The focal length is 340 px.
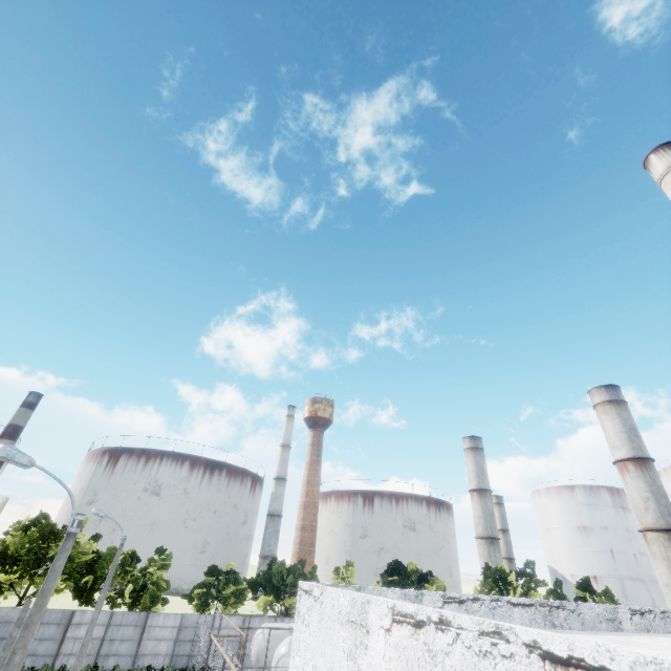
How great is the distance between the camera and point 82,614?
28.3 meters

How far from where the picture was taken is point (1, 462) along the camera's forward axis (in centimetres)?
7525

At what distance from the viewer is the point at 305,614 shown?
7336mm

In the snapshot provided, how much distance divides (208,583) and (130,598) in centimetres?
715

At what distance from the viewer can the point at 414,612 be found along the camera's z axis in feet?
14.8

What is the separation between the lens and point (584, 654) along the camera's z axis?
273 cm

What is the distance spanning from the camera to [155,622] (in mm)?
29906

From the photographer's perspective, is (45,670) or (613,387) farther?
(613,387)

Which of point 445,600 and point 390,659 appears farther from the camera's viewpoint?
point 445,600

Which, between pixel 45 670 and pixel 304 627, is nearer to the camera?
pixel 304 627

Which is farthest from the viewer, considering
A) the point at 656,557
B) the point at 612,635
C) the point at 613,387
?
the point at 613,387

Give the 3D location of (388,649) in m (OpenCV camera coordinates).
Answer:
(0.75, 4.45, 4.75)

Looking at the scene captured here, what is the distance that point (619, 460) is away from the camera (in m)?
60.2

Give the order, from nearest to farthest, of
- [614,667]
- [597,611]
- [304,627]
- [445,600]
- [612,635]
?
[614,667] → [304,627] → [445,600] → [612,635] → [597,611]

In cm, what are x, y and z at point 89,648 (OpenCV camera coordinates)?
(-2021, 2573, 2758)

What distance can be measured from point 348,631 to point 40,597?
7377 mm

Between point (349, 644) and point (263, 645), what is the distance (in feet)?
94.1

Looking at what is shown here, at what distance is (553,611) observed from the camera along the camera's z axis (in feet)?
34.1

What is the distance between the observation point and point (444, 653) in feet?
12.8

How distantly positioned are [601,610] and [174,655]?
114ft

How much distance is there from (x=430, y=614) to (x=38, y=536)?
4070cm

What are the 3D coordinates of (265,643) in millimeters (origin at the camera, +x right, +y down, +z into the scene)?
(-5465, 24119, 26297)

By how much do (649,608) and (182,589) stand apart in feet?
315
